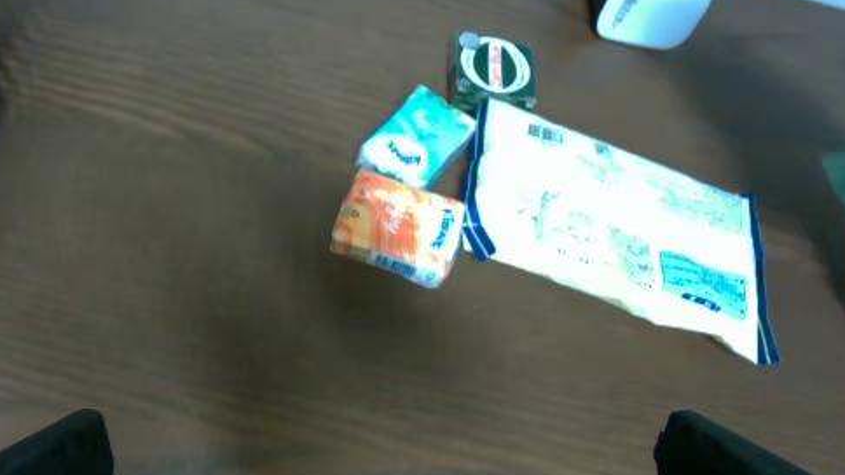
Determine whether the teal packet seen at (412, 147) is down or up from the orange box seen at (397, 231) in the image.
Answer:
up
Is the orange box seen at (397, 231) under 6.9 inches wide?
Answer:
yes
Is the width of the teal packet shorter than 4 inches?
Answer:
yes
